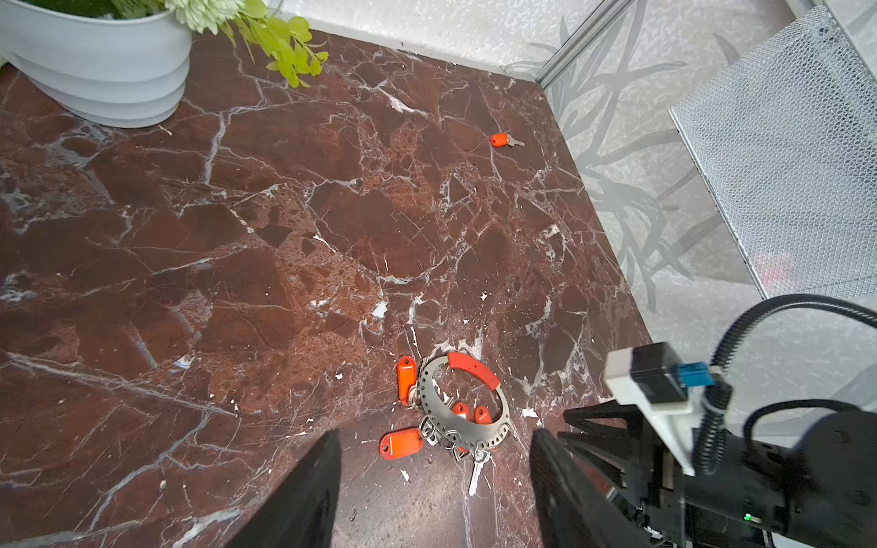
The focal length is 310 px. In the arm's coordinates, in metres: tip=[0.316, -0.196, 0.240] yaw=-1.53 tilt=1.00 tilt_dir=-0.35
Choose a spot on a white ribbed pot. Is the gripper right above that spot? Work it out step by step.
White ribbed pot: pixel (108, 67)
Going straight down, the gripper lands at: (300, 432)
Error right in the picture ~ -0.173 m
Error up in the picture ~ 0.214 m
Picture right, in the arm's axes = (cos(yaw), sin(yaw)) = (cos(-1.53), sin(-1.53)) = (0.041, -0.999)
Picture up, in the arm's axes = (-sin(yaw), cos(yaw)) = (0.999, 0.041)
Move = error right * picture right + error up * picture up = -0.173 * (0.041, -0.999) + 0.214 * (0.999, 0.041) = (0.207, 0.182) m
New position = tip + move = (0.316, -0.196) + (0.207, 0.182) = (0.523, -0.014) m
Distance to move = sqrt(0.207**2 + 0.182**2) = 0.276 m
Lined up (within 0.02 m)? 0.276 >= 0.02, so no
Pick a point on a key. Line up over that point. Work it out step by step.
Key: pixel (479, 461)
Going straight down, the gripper lands at: (300, 432)
Error right in the picture ~ 0.200 m
Error up in the picture ~ -0.033 m
Picture right, in the arm's axes = (cos(yaw), sin(yaw)) = (cos(-1.53), sin(-1.53)) = (0.041, -0.999)
Picture up, in the arm's axes = (-sin(yaw), cos(yaw)) = (0.999, 0.041)
Move = error right * picture right + error up * picture up = 0.200 * (0.041, -0.999) + (-0.033) * (0.999, 0.041) = (-0.025, -0.201) m
New position = tip + move = (0.316, -0.196) + (-0.025, -0.201) = (0.291, -0.397) m
Distance to move = sqrt((-0.025)**2 + (-0.201)**2) = 0.203 m
Lined up already (within 0.02 m)? 0.203 >= 0.02, so no
